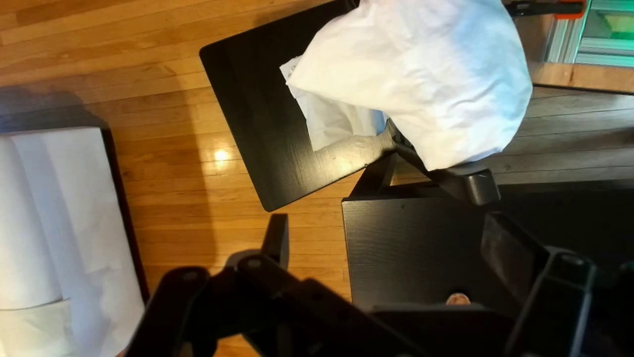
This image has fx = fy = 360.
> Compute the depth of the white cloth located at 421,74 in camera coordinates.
37.8cm.
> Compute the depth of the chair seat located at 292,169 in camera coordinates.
102.6cm.
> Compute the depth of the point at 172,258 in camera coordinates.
182.6cm.
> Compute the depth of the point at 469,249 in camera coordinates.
67.9cm.
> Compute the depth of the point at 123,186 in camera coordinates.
177.5cm.
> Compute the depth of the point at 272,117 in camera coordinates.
100.2cm.
